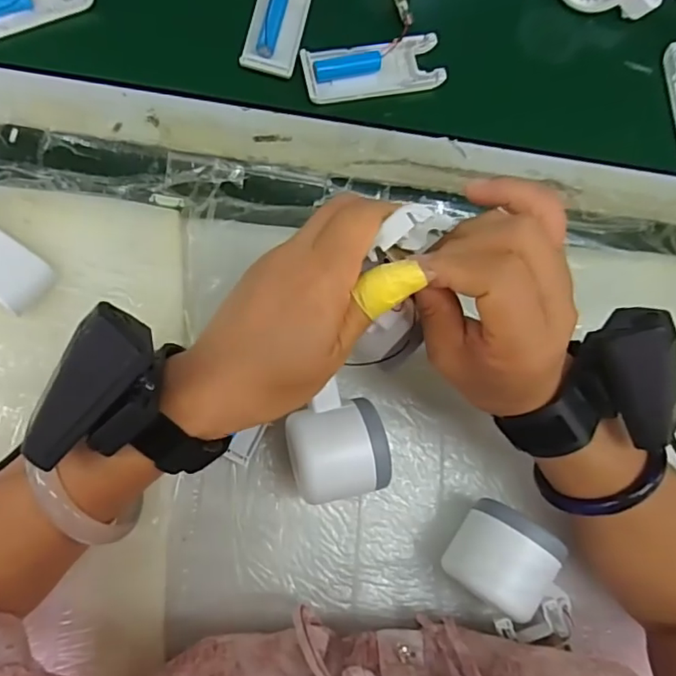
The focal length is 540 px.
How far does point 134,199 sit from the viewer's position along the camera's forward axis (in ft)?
1.197

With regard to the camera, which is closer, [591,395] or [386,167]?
[591,395]

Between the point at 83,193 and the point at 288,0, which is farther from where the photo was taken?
the point at 288,0

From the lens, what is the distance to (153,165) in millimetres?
378

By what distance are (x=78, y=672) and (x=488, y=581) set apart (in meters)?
0.253

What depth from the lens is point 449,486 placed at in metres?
0.379

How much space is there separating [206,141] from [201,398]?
229mm

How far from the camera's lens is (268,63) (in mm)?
404

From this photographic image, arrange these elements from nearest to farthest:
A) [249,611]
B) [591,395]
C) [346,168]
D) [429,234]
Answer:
[429,234] → [591,395] → [249,611] → [346,168]

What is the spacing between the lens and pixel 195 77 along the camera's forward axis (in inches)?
16.41

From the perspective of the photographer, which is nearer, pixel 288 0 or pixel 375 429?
pixel 375 429

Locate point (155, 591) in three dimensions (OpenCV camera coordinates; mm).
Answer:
(-116, 160, 324)

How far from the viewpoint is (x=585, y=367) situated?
0.293m

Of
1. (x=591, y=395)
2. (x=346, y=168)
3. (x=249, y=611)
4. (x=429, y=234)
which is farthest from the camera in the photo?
(x=346, y=168)

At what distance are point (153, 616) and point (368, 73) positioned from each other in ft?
1.336

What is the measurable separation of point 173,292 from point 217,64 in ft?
0.636

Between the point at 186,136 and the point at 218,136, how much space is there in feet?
0.076

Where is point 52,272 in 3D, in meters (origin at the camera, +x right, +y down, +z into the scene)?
(-0.187, -0.043, 0.335)

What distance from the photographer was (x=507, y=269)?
0.231 metres

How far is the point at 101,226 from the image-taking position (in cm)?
35.3

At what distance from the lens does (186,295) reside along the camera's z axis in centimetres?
35.8

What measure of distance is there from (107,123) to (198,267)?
0.410 feet

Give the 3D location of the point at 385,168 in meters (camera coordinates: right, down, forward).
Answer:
(0.032, -0.124, 0.410)
